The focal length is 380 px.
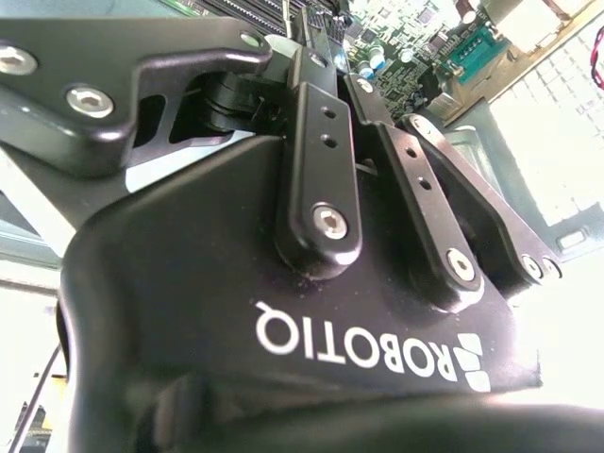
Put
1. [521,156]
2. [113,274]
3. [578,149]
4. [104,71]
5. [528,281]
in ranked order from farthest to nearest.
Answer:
[521,156], [578,149], [528,281], [104,71], [113,274]

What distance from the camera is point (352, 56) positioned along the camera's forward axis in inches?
7.99

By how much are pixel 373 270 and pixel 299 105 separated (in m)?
0.06

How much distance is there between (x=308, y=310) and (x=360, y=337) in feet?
0.04

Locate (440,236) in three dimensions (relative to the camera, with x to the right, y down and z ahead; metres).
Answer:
(0.036, 0.003, 0.095)

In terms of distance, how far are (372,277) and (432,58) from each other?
0.545 feet

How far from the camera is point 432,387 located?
2.99 inches

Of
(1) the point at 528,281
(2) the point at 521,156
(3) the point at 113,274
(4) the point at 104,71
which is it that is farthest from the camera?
(2) the point at 521,156

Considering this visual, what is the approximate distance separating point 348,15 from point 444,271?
137mm

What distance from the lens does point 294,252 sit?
0.08 meters

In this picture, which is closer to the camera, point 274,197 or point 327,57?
point 274,197

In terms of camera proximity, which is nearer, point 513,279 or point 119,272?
point 119,272

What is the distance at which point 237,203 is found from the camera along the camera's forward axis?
3.37 inches

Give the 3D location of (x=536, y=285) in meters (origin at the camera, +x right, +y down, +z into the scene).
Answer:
(0.071, 0.018, 0.111)

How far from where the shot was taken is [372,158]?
0.409 ft

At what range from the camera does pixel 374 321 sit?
0.08 meters

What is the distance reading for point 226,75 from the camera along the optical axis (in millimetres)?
128

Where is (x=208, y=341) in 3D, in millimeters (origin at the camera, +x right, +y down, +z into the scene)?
(-15, 19, 62)

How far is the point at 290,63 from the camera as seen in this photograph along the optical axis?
0.469 feet

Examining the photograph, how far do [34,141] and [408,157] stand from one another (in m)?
0.10

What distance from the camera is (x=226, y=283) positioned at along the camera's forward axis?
71mm

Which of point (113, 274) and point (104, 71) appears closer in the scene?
point (113, 274)

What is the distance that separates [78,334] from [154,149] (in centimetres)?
7.8
